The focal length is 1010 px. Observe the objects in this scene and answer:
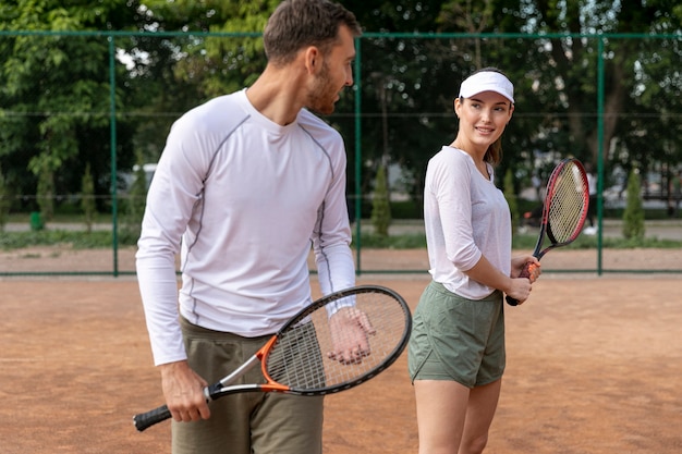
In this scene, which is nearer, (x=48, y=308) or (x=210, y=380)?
(x=210, y=380)

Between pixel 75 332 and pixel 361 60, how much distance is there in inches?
195

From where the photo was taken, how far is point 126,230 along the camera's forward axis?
11.3 metres

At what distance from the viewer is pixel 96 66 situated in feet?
37.3

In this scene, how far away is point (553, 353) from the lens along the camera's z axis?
22.7 feet

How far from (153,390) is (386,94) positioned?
633cm

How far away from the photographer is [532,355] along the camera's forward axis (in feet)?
22.5

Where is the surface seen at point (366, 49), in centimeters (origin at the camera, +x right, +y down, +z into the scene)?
(29, -199, 1135)

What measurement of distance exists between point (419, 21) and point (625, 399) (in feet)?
48.8

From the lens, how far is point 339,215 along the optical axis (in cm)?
253

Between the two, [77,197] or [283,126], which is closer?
[283,126]

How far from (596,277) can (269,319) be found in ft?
31.1

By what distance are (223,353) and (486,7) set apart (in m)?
15.8

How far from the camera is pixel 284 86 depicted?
7.59ft

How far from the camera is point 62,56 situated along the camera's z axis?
11.4 meters

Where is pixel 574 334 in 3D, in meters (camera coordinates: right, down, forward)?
(1.78, 0.82, 7.71)

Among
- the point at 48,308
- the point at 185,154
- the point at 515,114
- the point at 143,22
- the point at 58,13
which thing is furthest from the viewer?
the point at 143,22

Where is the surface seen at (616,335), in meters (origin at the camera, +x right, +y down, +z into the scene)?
(2.09, 0.83, 7.69)

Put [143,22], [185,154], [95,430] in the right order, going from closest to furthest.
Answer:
1. [185,154]
2. [95,430]
3. [143,22]

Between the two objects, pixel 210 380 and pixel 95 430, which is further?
pixel 95 430

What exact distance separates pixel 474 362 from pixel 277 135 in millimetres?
1076

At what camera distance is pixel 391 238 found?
11.3 meters

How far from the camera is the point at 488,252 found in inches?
122
